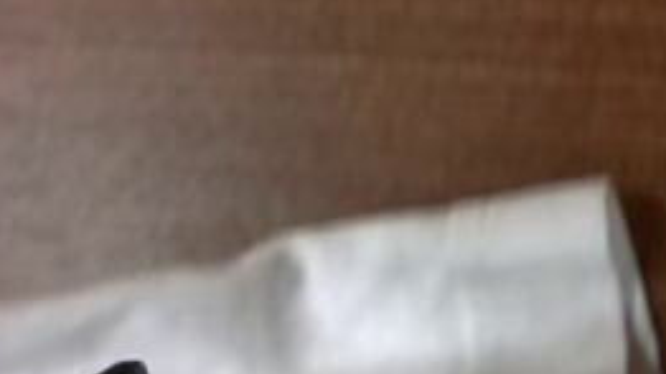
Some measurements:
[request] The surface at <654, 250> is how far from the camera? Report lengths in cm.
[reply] 12.6
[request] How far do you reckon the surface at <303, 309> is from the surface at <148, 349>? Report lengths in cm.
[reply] 2.8
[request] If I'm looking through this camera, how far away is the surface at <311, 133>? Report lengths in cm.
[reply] 15.2
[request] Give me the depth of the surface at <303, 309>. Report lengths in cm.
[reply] 14.5
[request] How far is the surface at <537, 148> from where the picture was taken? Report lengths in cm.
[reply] 13.5
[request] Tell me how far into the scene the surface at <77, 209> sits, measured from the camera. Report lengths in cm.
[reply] 16.7
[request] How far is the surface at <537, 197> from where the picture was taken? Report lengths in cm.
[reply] 12.9
